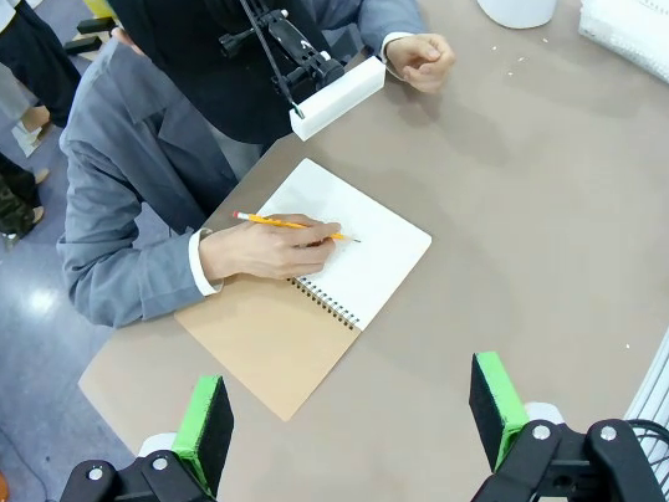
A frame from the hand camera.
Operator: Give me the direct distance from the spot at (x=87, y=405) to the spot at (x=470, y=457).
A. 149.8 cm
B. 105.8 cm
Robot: A
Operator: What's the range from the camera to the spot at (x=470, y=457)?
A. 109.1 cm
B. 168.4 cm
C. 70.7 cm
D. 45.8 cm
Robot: D
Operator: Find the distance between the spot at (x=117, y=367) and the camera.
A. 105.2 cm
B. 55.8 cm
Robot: B
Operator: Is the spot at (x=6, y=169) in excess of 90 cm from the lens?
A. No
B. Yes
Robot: B
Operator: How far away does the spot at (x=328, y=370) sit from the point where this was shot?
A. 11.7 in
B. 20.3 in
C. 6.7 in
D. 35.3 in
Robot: B
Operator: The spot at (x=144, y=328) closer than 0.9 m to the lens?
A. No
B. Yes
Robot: B
